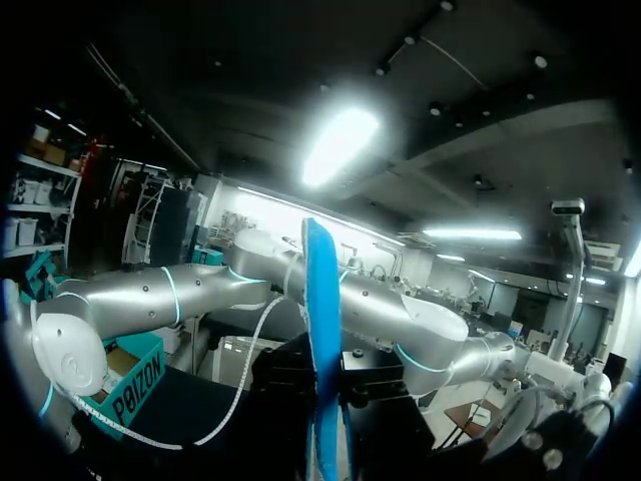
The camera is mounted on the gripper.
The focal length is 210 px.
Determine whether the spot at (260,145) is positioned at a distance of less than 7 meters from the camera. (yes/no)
Yes.
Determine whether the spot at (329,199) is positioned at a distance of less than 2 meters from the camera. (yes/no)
No.
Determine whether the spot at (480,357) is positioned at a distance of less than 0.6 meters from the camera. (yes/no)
Yes.
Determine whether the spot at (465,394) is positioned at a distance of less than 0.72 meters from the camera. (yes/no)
No.
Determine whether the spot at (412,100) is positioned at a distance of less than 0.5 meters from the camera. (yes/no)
No.
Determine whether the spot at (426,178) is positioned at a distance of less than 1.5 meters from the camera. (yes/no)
No.
